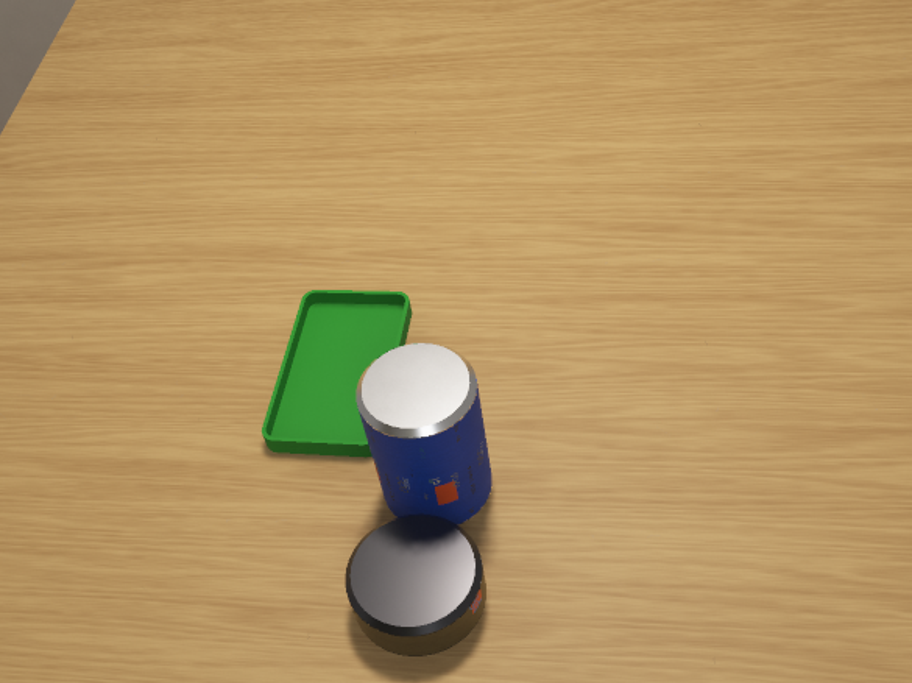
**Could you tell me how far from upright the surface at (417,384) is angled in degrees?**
90

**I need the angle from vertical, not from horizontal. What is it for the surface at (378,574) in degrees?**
90

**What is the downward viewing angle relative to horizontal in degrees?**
48

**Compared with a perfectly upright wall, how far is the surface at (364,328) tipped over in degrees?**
90

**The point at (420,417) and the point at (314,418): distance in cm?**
17

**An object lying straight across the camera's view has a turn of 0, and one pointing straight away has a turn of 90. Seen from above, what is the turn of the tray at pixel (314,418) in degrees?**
82

